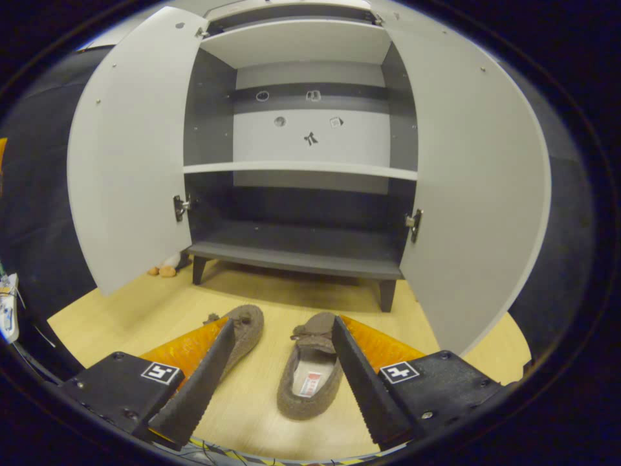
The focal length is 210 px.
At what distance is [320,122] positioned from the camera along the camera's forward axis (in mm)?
532

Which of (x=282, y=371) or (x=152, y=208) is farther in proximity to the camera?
(x=152, y=208)

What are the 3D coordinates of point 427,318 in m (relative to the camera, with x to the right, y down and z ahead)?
(0.158, 0.121, 0.215)

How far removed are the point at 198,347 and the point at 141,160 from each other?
1.131ft

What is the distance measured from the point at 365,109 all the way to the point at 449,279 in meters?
0.558

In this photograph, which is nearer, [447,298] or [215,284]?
[447,298]

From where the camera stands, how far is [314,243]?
440 millimetres

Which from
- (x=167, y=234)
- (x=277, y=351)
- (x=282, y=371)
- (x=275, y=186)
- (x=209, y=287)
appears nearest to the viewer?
(x=282, y=371)

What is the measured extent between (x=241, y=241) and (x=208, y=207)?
0.499ft

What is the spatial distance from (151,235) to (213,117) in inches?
15.88

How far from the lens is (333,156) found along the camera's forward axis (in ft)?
1.862

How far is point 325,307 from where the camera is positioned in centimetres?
39.6

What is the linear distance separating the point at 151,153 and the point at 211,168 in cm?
12.4

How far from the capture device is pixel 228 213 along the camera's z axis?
58.0 centimetres

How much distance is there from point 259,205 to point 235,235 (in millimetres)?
181

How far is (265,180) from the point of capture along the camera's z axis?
22.78 inches

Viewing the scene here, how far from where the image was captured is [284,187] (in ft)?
1.896

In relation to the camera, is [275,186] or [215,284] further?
[275,186]

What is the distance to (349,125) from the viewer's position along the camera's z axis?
0.523m

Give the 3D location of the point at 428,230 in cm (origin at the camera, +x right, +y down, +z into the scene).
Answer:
(16.9, -0.5, 26.0)

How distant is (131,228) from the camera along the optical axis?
0.794ft

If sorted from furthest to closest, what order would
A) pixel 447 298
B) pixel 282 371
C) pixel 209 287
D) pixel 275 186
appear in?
1. pixel 275 186
2. pixel 209 287
3. pixel 282 371
4. pixel 447 298

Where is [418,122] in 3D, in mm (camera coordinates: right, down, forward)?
(190, -206, 260)
